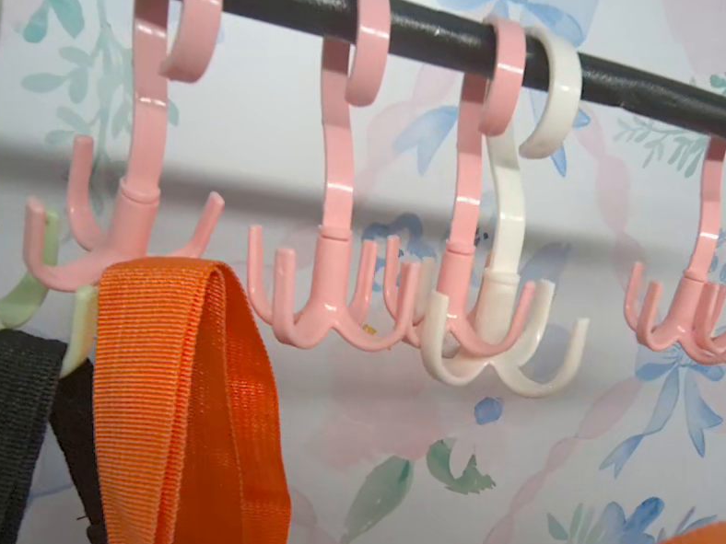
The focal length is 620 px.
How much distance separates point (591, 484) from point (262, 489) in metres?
0.453

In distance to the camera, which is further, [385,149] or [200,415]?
[385,149]

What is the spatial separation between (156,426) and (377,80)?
0.406 feet

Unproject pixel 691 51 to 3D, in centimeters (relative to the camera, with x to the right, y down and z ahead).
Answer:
(28.8, -17.8, 53.0)

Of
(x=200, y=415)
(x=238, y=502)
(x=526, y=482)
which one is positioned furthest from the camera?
(x=526, y=482)

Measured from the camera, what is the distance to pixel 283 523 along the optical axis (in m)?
0.297

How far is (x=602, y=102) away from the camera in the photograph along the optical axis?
24.1cm

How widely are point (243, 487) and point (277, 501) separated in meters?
0.033

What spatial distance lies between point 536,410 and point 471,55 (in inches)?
16.29

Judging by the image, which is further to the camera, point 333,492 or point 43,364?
point 333,492

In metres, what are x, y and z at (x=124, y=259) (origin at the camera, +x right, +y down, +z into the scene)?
(-0.077, -0.002, 0.224)

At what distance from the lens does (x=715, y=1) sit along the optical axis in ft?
1.725

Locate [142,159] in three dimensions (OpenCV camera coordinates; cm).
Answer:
(-6.8, -3.1, 21.9)

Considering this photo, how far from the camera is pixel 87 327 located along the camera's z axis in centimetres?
21.8

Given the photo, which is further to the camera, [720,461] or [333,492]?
[720,461]

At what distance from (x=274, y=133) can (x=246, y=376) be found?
9.08 inches

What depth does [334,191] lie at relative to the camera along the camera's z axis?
0.739ft

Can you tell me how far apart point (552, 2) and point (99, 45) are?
12.26 inches

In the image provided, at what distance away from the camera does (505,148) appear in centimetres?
24.7

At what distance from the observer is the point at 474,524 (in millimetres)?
572

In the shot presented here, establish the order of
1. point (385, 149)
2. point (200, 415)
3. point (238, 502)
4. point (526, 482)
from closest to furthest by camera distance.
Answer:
point (200, 415) < point (238, 502) < point (385, 149) < point (526, 482)

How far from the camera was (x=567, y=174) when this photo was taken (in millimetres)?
521

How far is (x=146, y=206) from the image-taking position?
0.734ft
